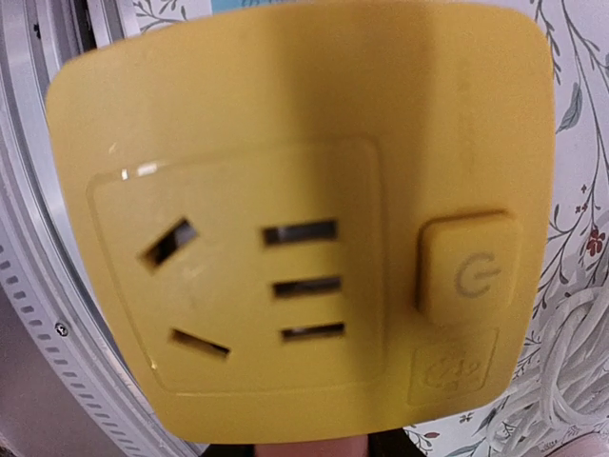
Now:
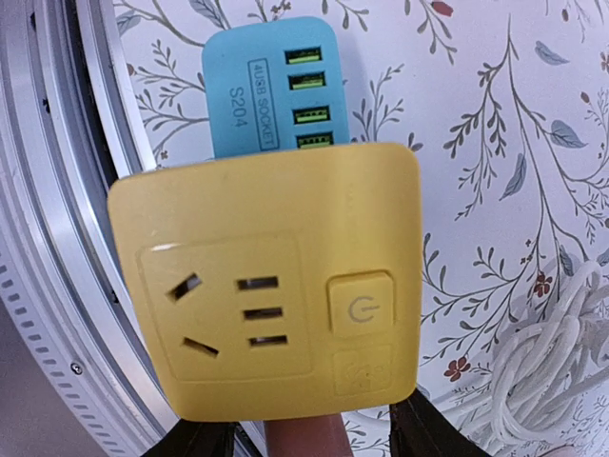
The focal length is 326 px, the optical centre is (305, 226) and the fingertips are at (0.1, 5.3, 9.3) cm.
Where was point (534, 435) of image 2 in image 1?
[581, 419]
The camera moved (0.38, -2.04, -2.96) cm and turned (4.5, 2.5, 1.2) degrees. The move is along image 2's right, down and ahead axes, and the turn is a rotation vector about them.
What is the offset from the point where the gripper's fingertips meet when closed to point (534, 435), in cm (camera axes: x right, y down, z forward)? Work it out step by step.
Same point in image 1: (581, 419)
Lens distortion: too large to triangulate
Estimated depth: about 13.0 cm
Right of the camera: about 13.4 cm
Down from the camera: about 12.2 cm
Offset = (right, down, depth) - fingertips = (13.4, 12.2, 13.0) - (0.1, 5.3, 9.3) = (13.3, 6.9, 3.7) cm
Between the fingers? no
